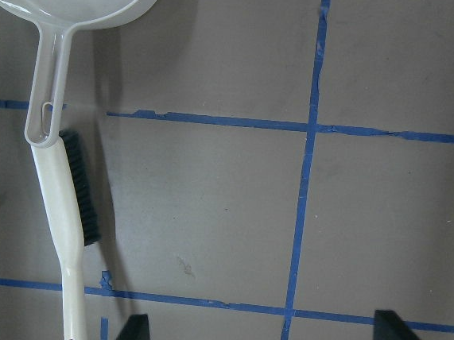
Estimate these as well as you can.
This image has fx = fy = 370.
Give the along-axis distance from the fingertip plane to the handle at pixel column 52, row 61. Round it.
24 cm in the pointing direction.
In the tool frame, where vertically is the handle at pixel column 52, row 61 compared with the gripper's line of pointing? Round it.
Move 16 cm up.
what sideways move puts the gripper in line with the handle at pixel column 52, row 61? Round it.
20 cm to the left or so.
